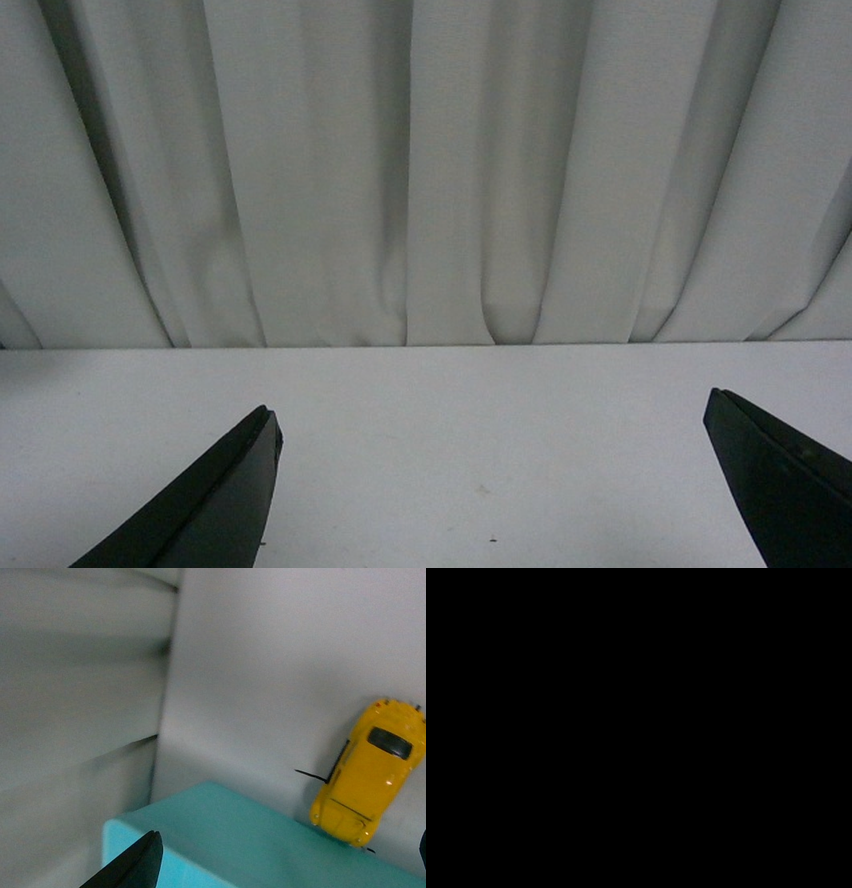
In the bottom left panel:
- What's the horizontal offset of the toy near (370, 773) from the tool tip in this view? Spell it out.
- Right: six centimetres.
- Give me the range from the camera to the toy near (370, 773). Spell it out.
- Nineteen centimetres.
